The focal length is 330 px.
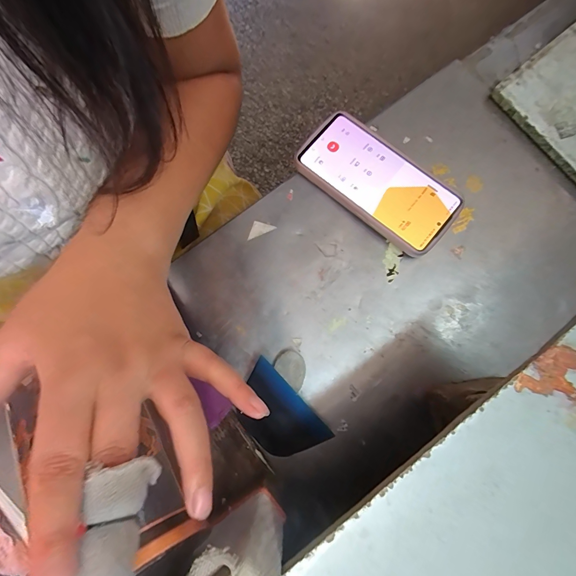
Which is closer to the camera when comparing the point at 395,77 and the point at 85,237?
the point at 85,237

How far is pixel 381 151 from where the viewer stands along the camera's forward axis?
0.331 metres

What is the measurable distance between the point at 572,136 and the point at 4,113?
46.4cm

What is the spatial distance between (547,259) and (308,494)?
320 mm

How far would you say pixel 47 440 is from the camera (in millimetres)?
145

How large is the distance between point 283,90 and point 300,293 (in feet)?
3.063

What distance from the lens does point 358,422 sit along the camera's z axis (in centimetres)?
29.4

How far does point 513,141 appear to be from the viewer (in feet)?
1.137

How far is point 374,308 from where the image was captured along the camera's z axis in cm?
31.6

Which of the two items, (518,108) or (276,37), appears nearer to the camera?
(518,108)

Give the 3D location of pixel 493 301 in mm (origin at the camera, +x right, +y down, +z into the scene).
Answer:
(201, 14, 316)

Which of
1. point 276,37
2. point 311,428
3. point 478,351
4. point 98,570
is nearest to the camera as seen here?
point 98,570

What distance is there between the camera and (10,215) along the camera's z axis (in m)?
0.209

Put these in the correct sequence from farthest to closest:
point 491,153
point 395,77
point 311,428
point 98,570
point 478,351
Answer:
point 395,77, point 491,153, point 478,351, point 311,428, point 98,570

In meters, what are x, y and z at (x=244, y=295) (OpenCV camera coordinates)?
(-0.042, 0.008, 0.319)

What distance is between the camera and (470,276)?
0.322m

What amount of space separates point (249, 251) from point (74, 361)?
19.0cm

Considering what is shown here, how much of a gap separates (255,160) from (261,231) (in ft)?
2.442

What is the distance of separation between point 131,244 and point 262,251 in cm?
13.9

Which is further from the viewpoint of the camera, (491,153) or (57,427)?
(491,153)

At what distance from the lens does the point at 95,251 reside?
0.200m

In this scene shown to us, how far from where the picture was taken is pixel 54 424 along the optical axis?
0.149 metres

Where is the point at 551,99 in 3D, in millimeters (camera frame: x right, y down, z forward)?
(269, -192, 334)
